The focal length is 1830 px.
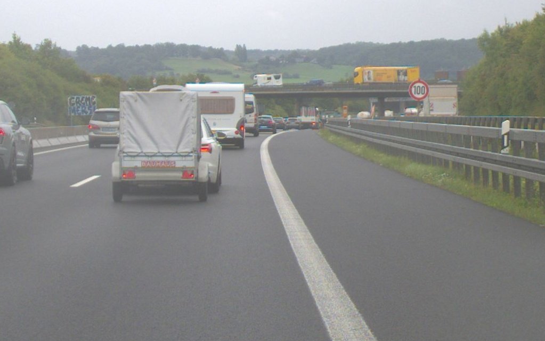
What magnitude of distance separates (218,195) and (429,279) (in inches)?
523

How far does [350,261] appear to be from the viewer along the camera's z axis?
1809cm

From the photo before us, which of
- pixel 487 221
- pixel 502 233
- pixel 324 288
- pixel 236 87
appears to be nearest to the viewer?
pixel 324 288

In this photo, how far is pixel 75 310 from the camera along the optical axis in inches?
542

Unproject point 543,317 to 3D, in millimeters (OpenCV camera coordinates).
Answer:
(1985, 1072, 13446)

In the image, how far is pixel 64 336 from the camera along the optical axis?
12276 millimetres

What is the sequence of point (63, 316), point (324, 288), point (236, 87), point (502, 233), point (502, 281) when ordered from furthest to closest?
point (236, 87), point (502, 233), point (502, 281), point (324, 288), point (63, 316)

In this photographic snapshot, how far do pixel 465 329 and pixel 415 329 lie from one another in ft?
1.14

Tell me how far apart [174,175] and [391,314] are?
15.4 m

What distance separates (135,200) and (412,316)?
1615 centimetres

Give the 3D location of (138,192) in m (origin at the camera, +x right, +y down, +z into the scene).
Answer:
(-2.17, 0.36, 29.51)

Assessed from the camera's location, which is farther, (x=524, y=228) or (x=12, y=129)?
(x=12, y=129)

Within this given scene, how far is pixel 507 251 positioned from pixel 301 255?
2.30 meters

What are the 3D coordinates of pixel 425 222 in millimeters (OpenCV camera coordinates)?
(2056, 688, 24527)

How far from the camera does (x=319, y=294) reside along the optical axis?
586 inches

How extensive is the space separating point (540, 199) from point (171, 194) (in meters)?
6.07

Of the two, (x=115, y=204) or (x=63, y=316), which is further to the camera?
(x=115, y=204)

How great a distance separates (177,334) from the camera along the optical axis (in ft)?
40.8

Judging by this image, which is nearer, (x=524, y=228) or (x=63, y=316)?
(x=63, y=316)

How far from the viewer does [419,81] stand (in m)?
65.6

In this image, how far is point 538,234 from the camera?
2216 centimetres

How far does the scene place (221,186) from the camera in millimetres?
29286

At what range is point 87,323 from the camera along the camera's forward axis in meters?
12.9
